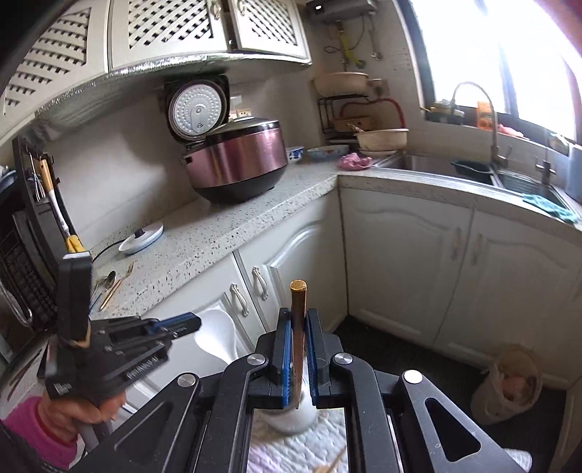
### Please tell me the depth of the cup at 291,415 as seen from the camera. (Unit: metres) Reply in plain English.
The distance from the camera to the cup at 291,415 is 0.271 m.

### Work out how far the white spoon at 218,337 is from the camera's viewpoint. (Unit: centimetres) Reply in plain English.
In camera coordinates, the white spoon at 218,337 has a depth of 24.5 cm.

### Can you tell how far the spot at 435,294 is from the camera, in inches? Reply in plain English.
Along the camera's viewing axis, the spot at 435,294 is 27.0 in out.

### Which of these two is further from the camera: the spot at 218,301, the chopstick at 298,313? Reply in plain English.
Of the pair the spot at 218,301 and the chopstick at 298,313, the one farther out is the spot at 218,301.

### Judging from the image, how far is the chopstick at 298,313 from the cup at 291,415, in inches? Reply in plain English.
The vector from the chopstick at 298,313 to the cup at 291,415 has a length of 10.0 in.

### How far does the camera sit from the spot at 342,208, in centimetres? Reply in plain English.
In camera coordinates, the spot at 342,208 has a depth of 78.5 cm.

